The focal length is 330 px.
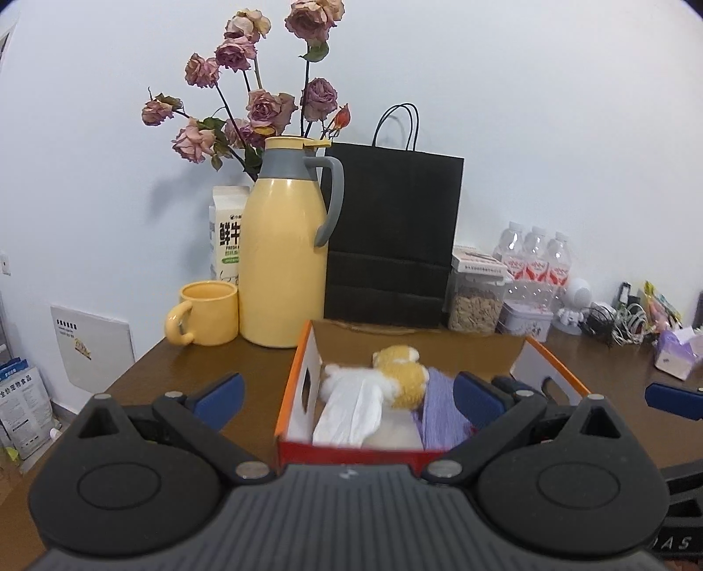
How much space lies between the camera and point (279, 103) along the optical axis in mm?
430

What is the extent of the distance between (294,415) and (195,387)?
17.7 cm

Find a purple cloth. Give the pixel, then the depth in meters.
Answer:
(442, 413), 0.322 meters

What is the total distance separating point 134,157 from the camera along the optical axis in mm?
656

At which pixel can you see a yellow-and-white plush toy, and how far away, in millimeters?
(400,374), 349 millimeters

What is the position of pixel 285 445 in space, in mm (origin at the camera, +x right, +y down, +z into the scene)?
(-46, 110, 215)

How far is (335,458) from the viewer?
21.7 centimetres

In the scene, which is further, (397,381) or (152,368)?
(152,368)

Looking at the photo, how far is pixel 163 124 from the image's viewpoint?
0.631 meters

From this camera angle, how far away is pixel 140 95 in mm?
603

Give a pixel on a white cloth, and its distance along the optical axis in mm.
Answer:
(351, 413), 282 mm

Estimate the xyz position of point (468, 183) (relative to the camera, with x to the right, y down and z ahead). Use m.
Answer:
(0.254, -0.235, 0.642)

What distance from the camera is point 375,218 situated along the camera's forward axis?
0.576 m

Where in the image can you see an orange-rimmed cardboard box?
[294,377]

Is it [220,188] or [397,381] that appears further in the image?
[220,188]

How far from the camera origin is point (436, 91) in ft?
1.919

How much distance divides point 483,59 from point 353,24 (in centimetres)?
29.6

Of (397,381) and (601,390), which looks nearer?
(397,381)

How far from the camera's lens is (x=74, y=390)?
0.878 m

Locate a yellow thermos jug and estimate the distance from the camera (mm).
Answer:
[284, 258], 449 mm

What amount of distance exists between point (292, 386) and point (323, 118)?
406 millimetres

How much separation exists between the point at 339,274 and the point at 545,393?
0.402 metres
